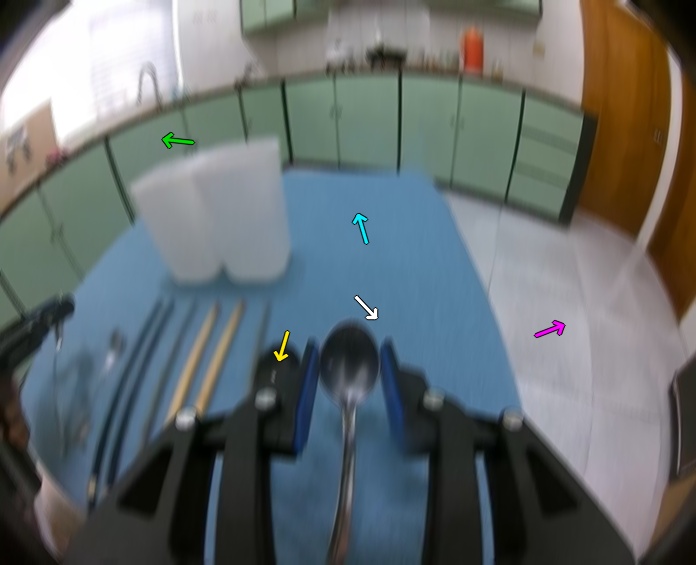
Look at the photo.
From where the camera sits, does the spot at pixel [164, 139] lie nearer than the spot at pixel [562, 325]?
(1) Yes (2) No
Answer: 2
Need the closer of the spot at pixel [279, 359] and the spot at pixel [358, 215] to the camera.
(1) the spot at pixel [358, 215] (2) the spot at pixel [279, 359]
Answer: 2
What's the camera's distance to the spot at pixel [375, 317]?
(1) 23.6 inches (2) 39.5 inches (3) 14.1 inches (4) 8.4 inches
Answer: 4
